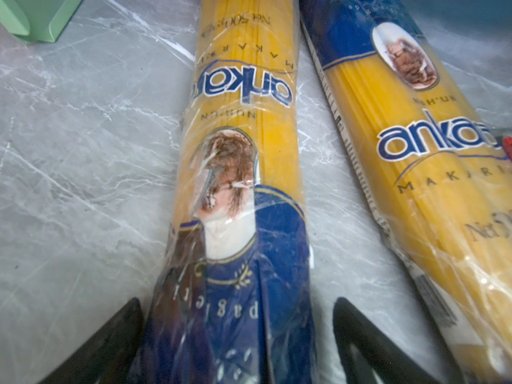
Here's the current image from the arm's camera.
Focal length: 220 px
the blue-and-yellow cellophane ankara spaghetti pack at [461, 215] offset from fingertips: 10 cm right, then 4 cm up, then 2 cm forward.
